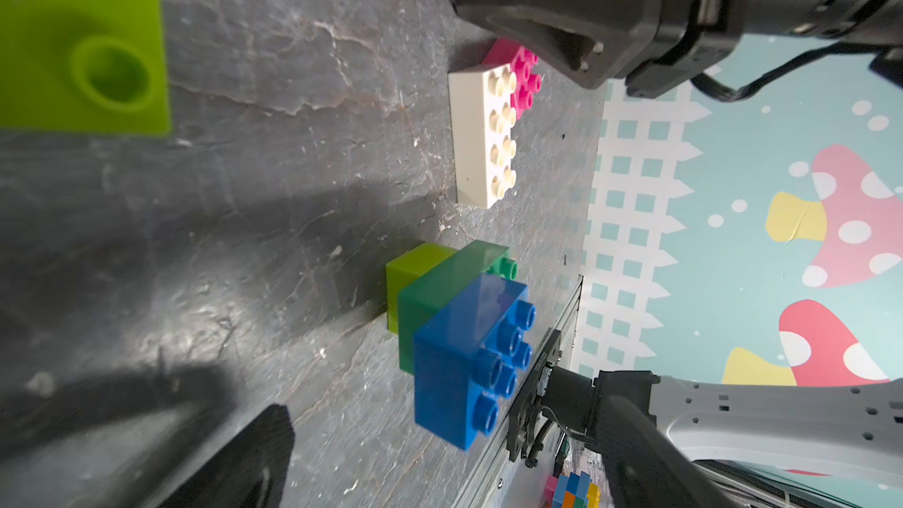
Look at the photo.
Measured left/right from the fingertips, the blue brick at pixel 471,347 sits 0.4 inches right.
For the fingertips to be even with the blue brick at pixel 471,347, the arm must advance 0.6 inches.
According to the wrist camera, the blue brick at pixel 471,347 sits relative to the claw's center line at 0.5 inches up.
